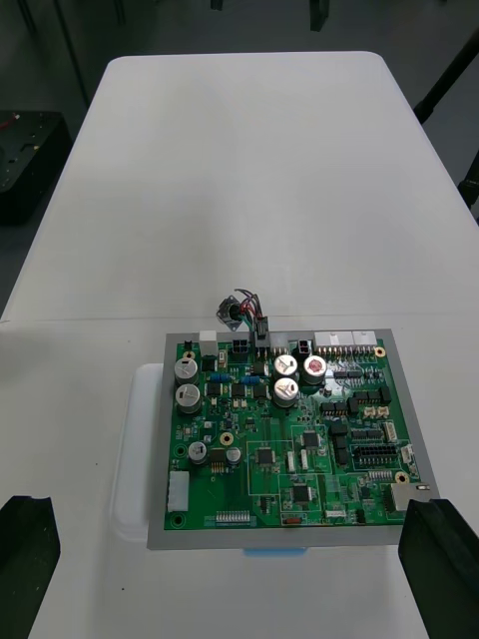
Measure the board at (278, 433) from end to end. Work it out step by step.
Actual span: about 17.1 cm
Opposite edges: (170, 436), (407, 431)
Apparent span = sqrt((407 - 170)^2 + (436 - 431)^2) = 237 px
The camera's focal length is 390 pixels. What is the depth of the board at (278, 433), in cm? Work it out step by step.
Distance from the camera = focal length * actual span / apparent span = 390 * 17.1 / 237 = 28.1 cm
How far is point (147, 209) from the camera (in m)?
0.658
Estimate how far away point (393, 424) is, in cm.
28.1
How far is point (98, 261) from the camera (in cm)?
58.3
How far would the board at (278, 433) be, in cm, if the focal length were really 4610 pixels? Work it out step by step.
Distance from the camera = focal length * actual span / apparent span = 4610 * 17.1 / 237 = 332.6 cm
